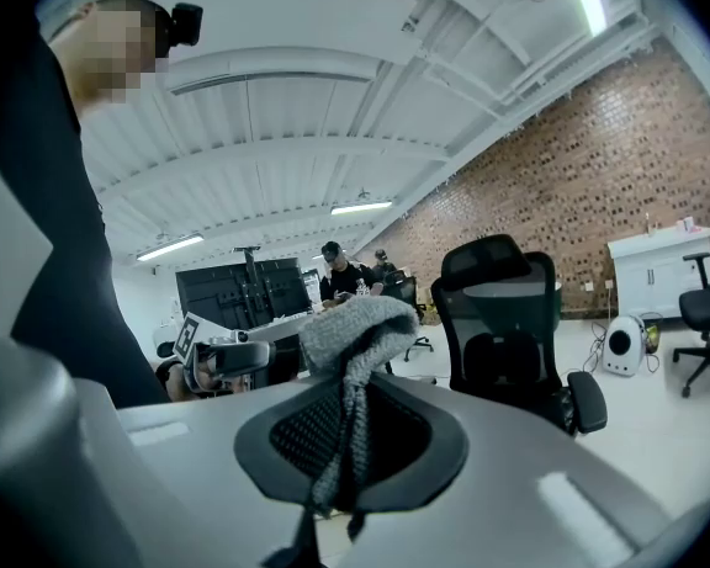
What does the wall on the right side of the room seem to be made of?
Brick

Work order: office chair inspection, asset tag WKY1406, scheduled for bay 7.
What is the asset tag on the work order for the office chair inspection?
The asset tag is WKY1406.

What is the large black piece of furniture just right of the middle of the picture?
An office chair

Depth reading at the chair at (507,333) (metres)? Just the number.
0.60

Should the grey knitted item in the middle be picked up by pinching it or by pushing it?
Pinching

Verify: the spot at pixel (261,143) has smaller depth from the camera than the grey cloth at (354,333). Return a boolean.
false

